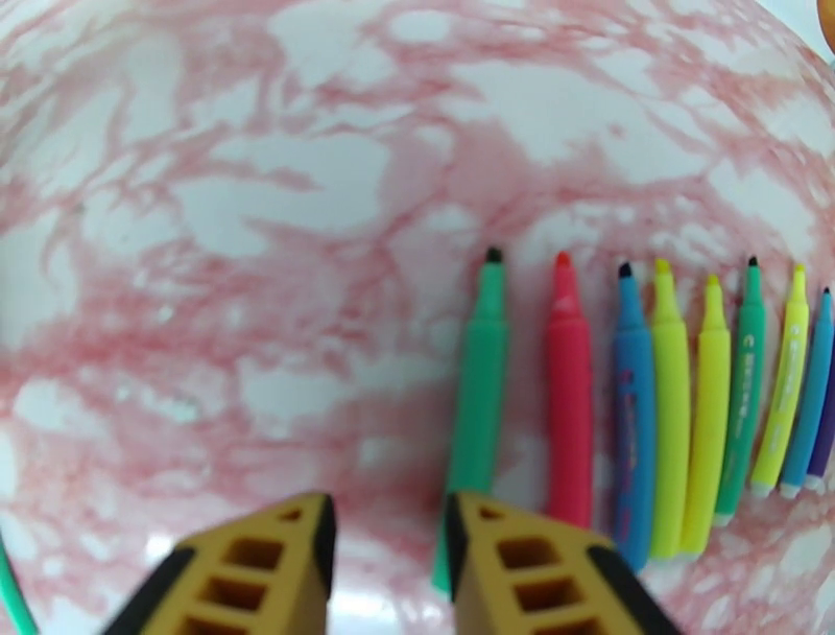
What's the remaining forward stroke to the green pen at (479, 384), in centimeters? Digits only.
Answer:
5
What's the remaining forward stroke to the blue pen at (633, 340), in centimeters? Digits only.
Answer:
6
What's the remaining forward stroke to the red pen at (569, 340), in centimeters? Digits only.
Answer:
6
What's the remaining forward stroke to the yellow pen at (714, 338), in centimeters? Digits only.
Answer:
6
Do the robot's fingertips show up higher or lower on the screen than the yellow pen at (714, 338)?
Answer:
lower
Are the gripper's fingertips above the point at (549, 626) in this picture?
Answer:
yes
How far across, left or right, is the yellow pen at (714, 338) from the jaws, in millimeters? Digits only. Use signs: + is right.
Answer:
126
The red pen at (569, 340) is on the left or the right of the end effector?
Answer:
right
